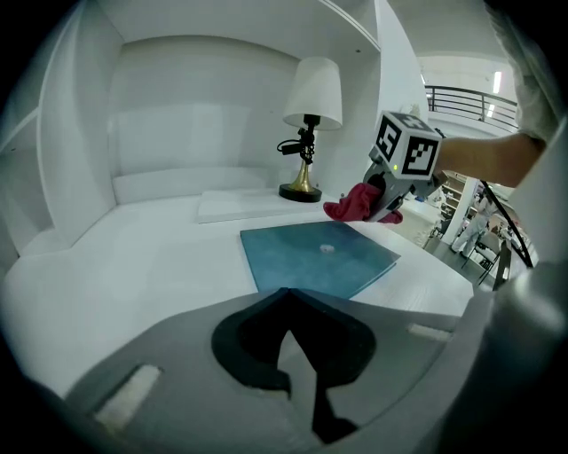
Find the depth of the spot at pixel (403, 170). Report lengths in millimetres.
Answer: 129 mm
Find the depth of the flat white slab near (235, 207). Report lengths in millimetres.
Answer: 270 mm
Find the depth of the spot at pixel (208, 207). Report lengths in millimetres.
Answer: 250 mm
Find the depth of the spot at pixel (312, 218). Report lengths in millimetres.
Answer: 295 mm
Find the depth of the red cloth near (359, 205). Report lengths in millimetres.
Answer: 221 mm
